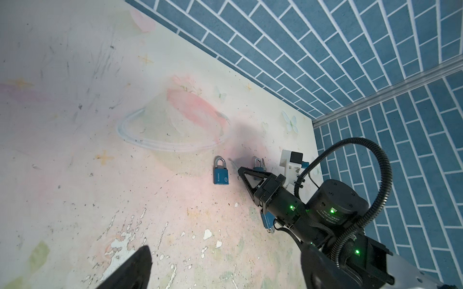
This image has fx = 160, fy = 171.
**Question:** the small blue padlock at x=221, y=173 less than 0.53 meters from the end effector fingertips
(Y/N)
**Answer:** Y

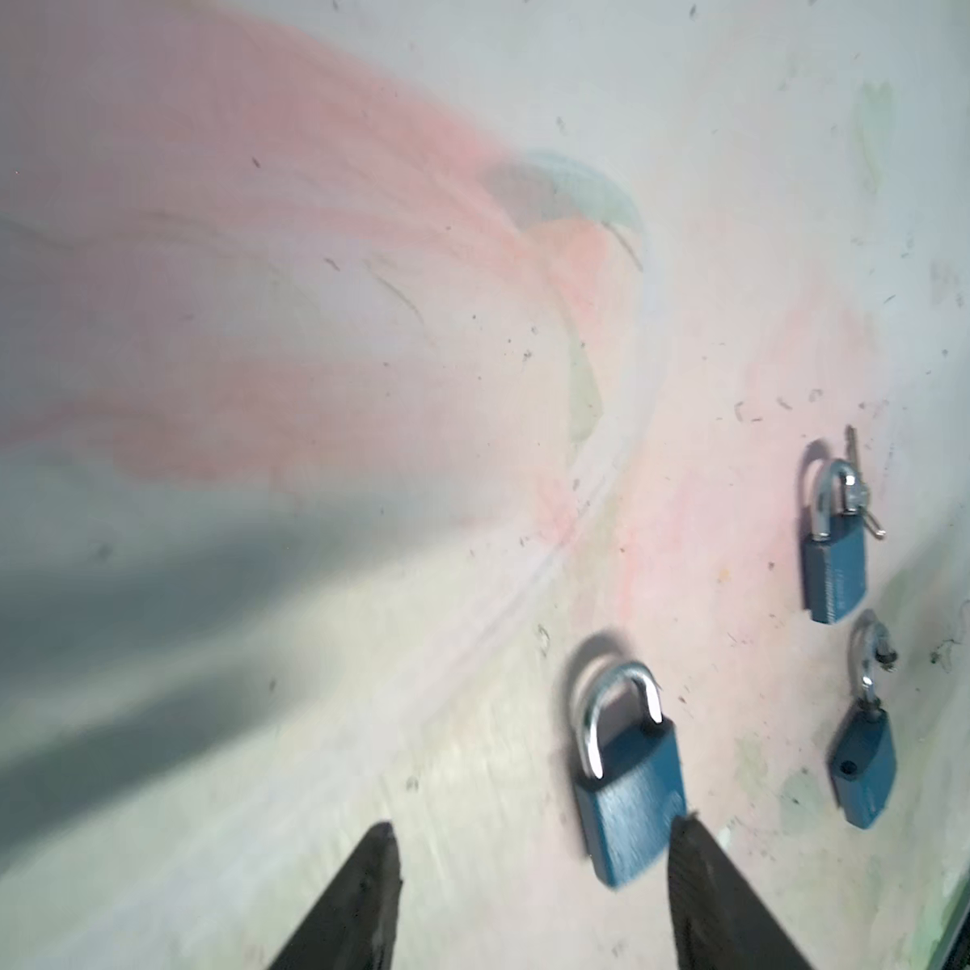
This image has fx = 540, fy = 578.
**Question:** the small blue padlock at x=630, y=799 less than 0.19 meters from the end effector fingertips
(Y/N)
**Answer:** Y

